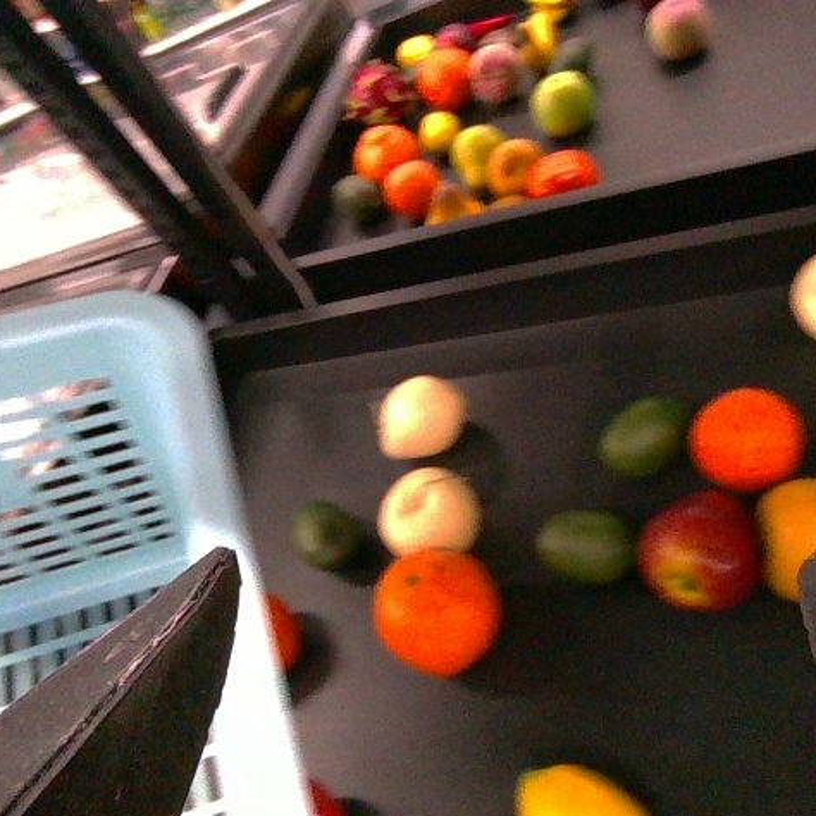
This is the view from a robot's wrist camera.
> To line the lemon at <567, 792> up vertically with the large orange fruit at <436, 598> in the picture, must the lemon slide to the left?
A: no
B: yes
B
> If one person said the large orange fruit at <436, 598> is left of the lemon and another said the lemon is left of the large orange fruit at <436, 598>, which claim would be wrong, the second claim or the first claim?
A: the second claim
B: the first claim
A
